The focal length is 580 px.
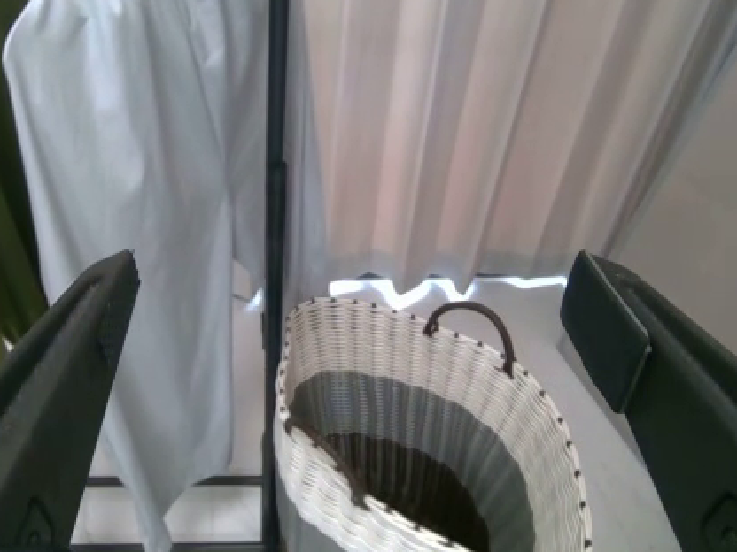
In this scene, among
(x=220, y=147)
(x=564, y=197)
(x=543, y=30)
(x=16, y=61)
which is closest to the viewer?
(x=16, y=61)

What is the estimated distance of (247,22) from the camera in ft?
1.979

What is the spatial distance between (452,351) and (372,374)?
0.167 m

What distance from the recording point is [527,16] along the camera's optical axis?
134.1cm

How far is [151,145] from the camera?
0.523m

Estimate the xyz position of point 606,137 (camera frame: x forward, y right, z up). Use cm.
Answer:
(163.0, 63.4, 37.3)

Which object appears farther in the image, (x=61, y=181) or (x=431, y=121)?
(x=431, y=121)

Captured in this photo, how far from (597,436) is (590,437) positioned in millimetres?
20

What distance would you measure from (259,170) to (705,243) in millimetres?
1040

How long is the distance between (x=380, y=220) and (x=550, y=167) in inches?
19.06

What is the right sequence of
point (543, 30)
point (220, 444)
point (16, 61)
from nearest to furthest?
point (16, 61) → point (220, 444) → point (543, 30)

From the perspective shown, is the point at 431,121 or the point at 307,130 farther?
the point at 431,121

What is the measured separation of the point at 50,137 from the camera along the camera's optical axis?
1.564 ft

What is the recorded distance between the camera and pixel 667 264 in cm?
139.7

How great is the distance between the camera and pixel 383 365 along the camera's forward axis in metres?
1.006

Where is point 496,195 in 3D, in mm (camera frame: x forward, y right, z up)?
(1624, 344, 219)

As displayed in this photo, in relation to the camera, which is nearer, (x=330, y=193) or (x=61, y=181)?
(x=61, y=181)

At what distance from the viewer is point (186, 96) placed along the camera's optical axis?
551 mm

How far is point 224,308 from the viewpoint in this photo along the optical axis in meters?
0.704

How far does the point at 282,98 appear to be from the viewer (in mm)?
649

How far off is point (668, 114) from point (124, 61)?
4.915 feet

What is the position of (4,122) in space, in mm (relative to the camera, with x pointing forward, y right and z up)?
(598, -399, 169)

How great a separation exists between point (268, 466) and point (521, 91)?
1040mm
